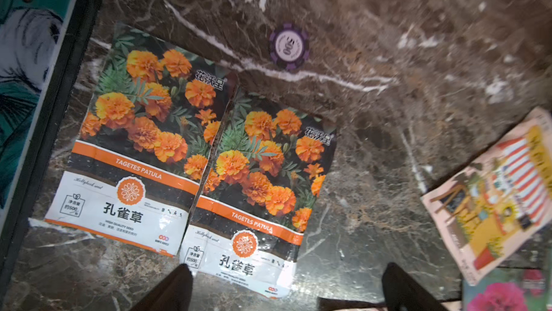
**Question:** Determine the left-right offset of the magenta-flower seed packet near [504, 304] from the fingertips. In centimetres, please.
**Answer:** Right 24.6 cm.

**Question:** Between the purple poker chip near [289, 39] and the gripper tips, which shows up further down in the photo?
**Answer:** The gripper tips.

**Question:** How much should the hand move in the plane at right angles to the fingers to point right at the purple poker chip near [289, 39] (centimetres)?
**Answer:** Right 0.4 cm, then up 9.4 cm.

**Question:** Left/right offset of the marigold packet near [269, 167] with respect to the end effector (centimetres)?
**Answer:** Left 1.6 cm.

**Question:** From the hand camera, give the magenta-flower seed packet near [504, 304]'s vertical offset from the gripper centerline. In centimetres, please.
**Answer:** Down 15.3 cm.

